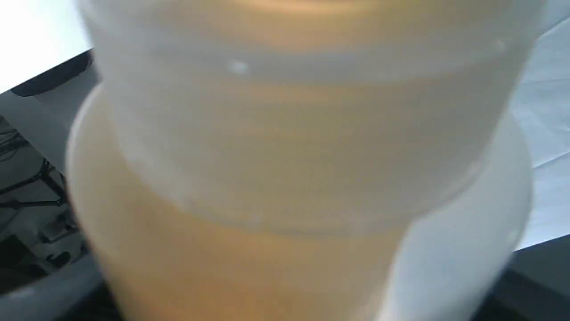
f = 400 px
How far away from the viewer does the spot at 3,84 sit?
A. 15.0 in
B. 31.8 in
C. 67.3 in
A

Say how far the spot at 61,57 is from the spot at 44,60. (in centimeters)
2.0 cm.

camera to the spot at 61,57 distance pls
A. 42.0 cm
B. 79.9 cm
A

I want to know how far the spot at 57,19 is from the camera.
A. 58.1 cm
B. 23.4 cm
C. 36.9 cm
C

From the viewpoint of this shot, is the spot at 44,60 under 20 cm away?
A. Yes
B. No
B

